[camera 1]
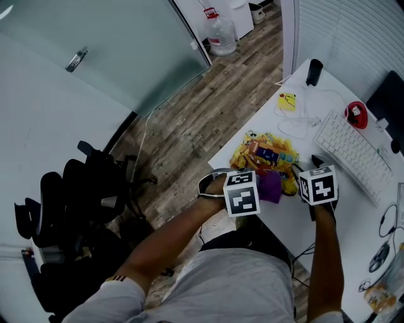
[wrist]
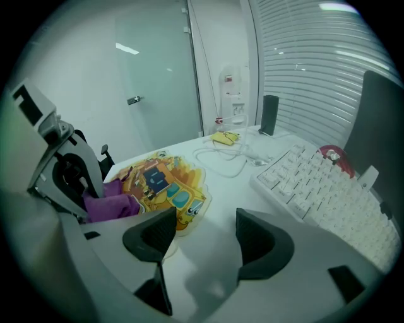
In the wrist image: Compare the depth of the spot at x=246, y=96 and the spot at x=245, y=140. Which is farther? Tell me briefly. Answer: It's the spot at x=246, y=96.
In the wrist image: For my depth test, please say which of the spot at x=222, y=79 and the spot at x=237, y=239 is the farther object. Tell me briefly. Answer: The spot at x=222, y=79 is more distant.
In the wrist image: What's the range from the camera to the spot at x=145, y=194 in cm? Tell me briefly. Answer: Around 14 cm.
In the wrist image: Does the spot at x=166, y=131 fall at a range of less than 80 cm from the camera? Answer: no
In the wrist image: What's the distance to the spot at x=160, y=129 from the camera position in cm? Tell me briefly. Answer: 122 cm from the camera.
